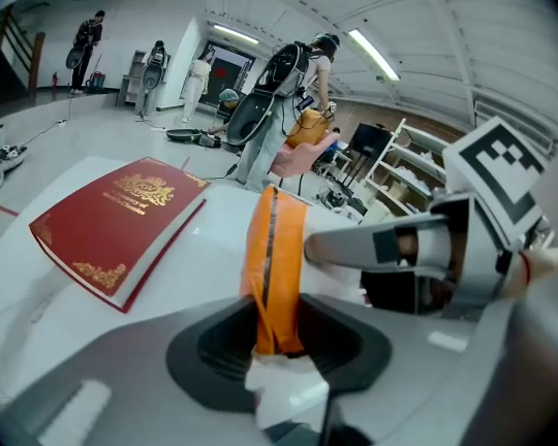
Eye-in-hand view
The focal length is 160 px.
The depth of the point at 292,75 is 0.793 meters.
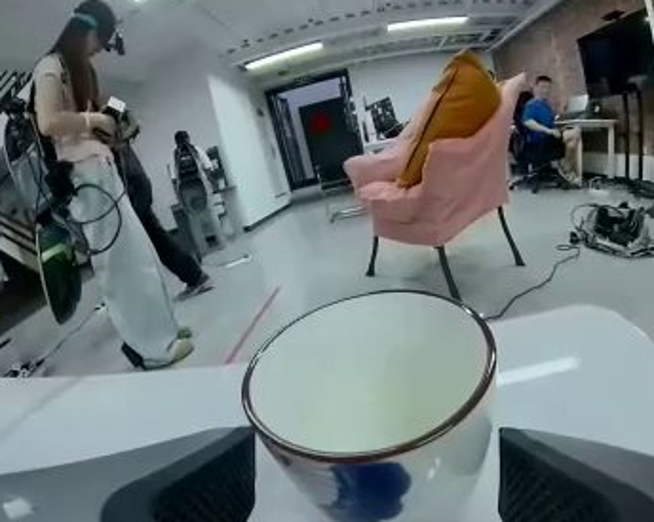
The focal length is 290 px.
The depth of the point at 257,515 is 0.117 meters.
